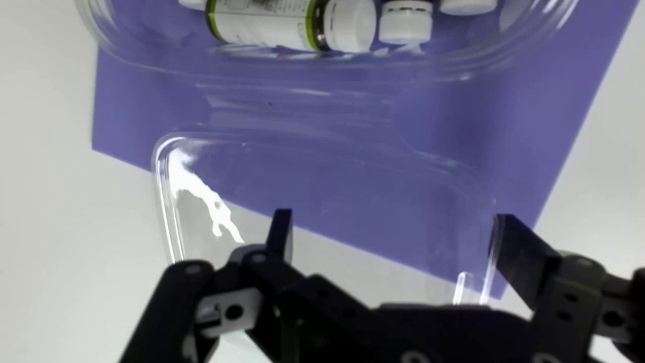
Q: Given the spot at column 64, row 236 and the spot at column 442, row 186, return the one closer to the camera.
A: the spot at column 442, row 186
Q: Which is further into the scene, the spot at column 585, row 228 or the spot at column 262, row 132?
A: the spot at column 262, row 132
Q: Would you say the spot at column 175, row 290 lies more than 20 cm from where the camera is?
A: no
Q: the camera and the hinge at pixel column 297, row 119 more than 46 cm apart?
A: no
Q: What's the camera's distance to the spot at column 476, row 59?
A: 16.7 cm
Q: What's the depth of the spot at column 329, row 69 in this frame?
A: 19.0 cm
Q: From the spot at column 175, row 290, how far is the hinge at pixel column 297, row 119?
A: 12.4 cm
